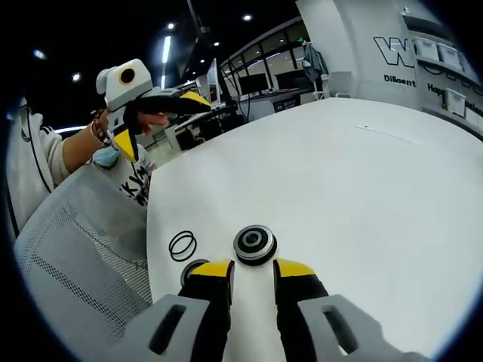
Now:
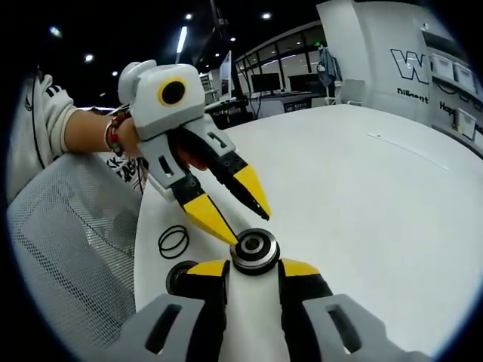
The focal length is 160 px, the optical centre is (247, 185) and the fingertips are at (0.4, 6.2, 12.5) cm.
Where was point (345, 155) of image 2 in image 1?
[333, 150]
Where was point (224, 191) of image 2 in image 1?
[222, 195]
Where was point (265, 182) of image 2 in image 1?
[259, 183]
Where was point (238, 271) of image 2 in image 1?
[240, 262]
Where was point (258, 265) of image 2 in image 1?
[257, 256]
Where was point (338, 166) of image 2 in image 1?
[326, 160]
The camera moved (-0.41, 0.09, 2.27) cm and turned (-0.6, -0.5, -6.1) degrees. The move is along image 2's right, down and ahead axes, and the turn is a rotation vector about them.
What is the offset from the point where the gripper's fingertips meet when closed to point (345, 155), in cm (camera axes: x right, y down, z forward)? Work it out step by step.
Same point in image 1: (333, 150)
Lens distortion: too large to triangulate
Depth ≈ 26.6 cm
Right of the camera ≈ 19.0 cm
Down from the camera ≈ -5.8 cm
From the fingertips = (right, down, depth) - fingertips = (19.0, -5.8, 26.6) - (0.4, 6.2, 12.5) = (18.6, -12.0, 14.1) cm
If I closed now, would that point be between the fingertips? no
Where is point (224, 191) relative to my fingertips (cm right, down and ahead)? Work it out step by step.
Same point in image 1: (222, 195)
Lens distortion: small
Corrected for the turn = (222, 195) rotated by (0.6, 0.5, 6.1) degrees = (223, 191)
Parallax in x = 223 - 224 = -1 px, too small to triangulate
Depth ≈ 24.7 cm
Right of the camera = (x - centre x) × depth / focal length = (224 - 247) × 24.7 / 160 = -3.6 cm
Down from the camera = (y - centre y) × depth / focal length = (191 - 185) × 24.7 / 160 = 0.9 cm
From the fingertips = (right, down, depth) - fingertips = (-3.6, 0.9, 24.7) - (0.4, 6.2, 12.5) = (-4.0, -5.3, 12.2) cm
If I closed now, would that point be between the fingertips? no
